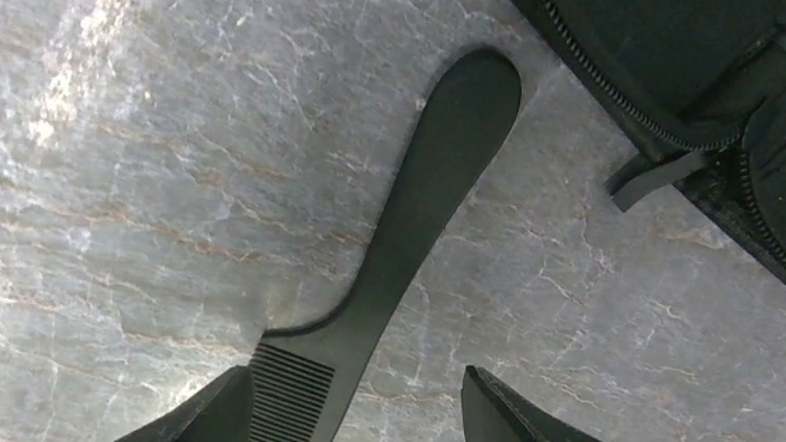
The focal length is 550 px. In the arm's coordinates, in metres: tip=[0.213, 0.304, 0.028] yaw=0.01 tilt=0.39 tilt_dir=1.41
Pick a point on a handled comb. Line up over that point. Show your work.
Handled comb: at (381, 286)
Where the gripper would land: (353, 344)
Error right in the picture ≈ 0.008 m
Error up in the picture ≈ 0.019 m
Picture right, in the arm's axes = (cos(yaw), sin(yaw)) = (cos(0.01), sin(0.01)) = (1.000, 0.010)
Picture up, in the arm's axes = (-sin(yaw), cos(yaw)) = (-0.010, 1.000)
Move = error right × picture right + error up × picture up = 0.008 × (1.000, 0.010) + 0.019 × (-0.010, 1.000) = (0.008, 0.019) m
Goal = tip + move = (0.213, 0.304) + (0.008, 0.019) = (0.221, 0.323) m
Distance to move = √(0.008² + 0.019²) = 0.021 m
Already lined up (within 0.02 m)? 0.021 ≥ 0.02, so no
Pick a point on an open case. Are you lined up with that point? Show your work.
Open case: at (703, 89)
Where the gripper would land: (353, 344)
Error right in the picture ≈ 0.080 m
Error up in the picture ≈ 0.072 m
Picture right, in the arm's axes = (cos(yaw), sin(yaw)) = (cos(0.01), sin(0.01)) = (1.000, 0.010)
Picture up, in the arm's axes = (-sin(yaw), cos(yaw)) = (-0.010, 1.000)
Move = error right × picture right + error up × picture up = 0.080 × (1.000, 0.010) + 0.072 × (-0.010, 1.000) = (0.079, 0.073) m
Goal = tip + move = (0.213, 0.304) + (0.079, 0.073) = (0.292, 0.377) m
Distance to move = √(0.079² + 0.073²) = 0.108 m
Lined up (within 0.02 m)? 0.108 ≥ 0.02, so no
